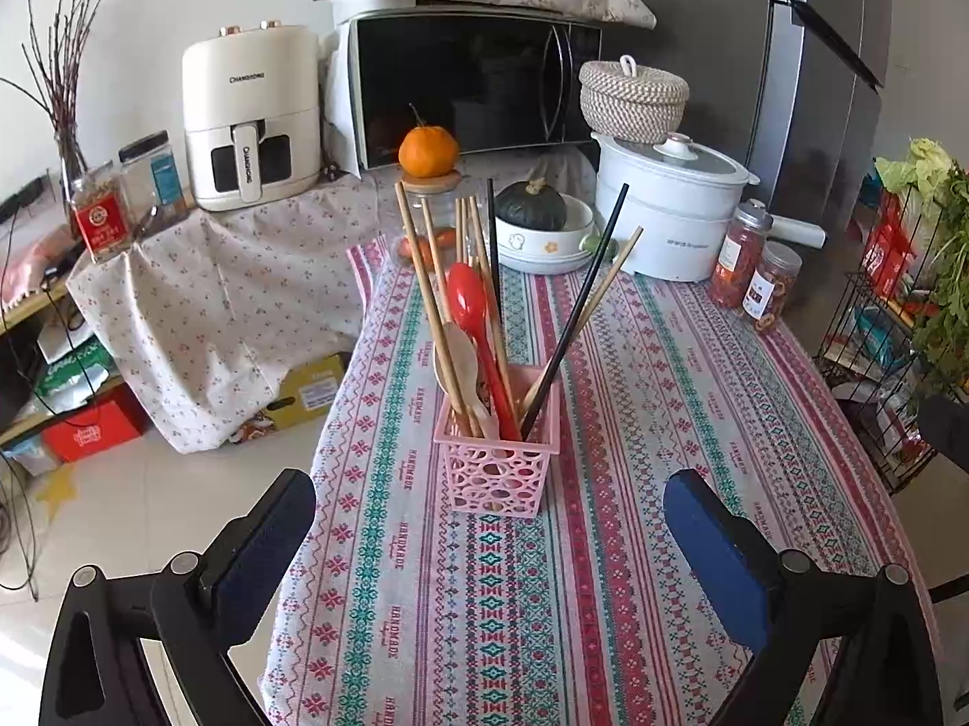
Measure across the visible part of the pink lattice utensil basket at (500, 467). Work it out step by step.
Real span ≈ 7.6 cm
Edges: (441, 448), (560, 448)
Span in the image = 560 - 441 = 119 px
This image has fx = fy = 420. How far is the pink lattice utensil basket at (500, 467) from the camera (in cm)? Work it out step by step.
Distance = focal length · real span / span in the image = 420 · 7.6 / 119 = 26.8 cm
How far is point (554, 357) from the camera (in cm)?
28.7
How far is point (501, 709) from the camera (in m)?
0.20
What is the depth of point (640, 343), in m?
0.48
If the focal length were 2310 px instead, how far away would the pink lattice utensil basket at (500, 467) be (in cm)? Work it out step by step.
Distance = focal length · real span / span in the image = 2310 · 7.6 / 119 = 147.5 cm
